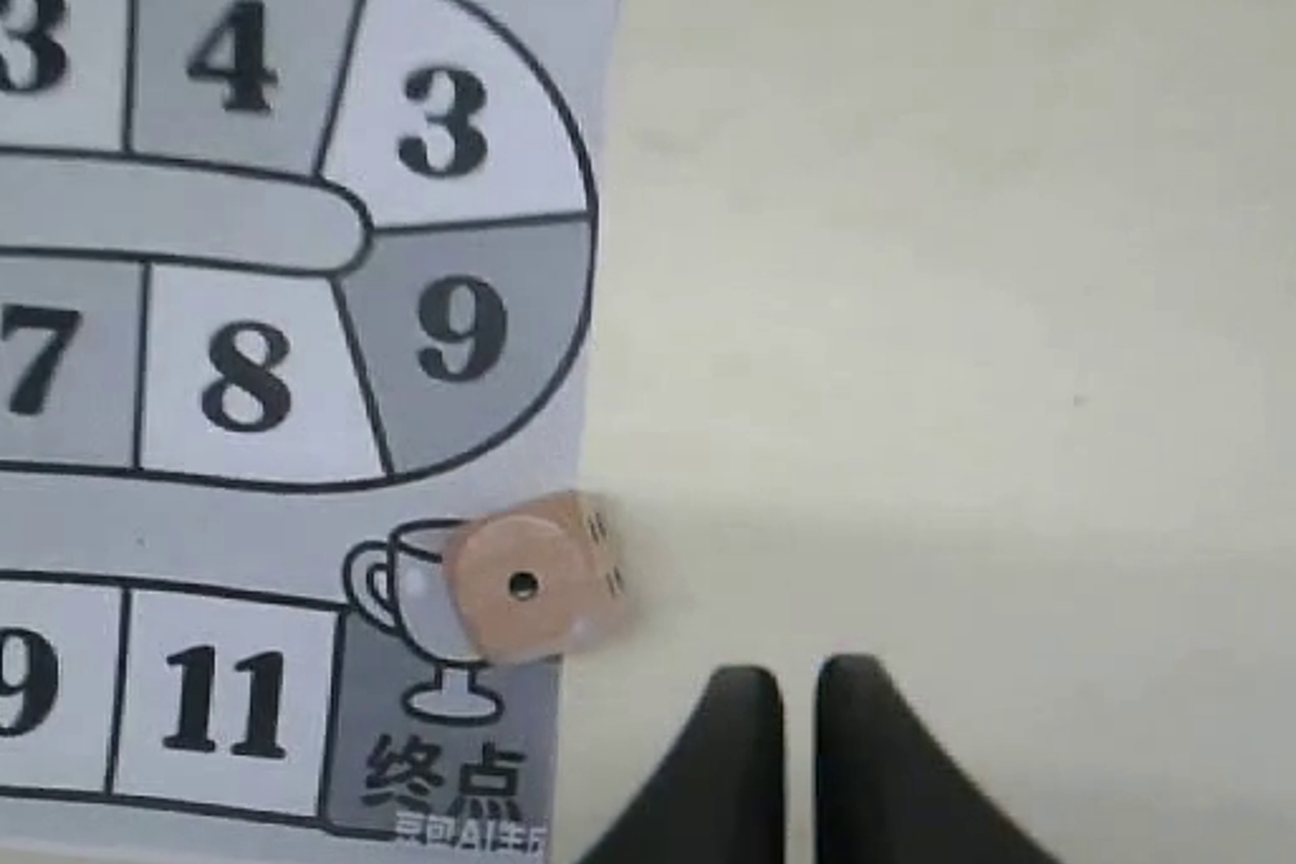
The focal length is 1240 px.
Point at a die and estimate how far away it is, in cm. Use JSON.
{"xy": [534, 569], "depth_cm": 23.8}
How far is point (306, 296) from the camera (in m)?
0.266
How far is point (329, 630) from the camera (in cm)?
27.0
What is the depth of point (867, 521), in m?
0.267
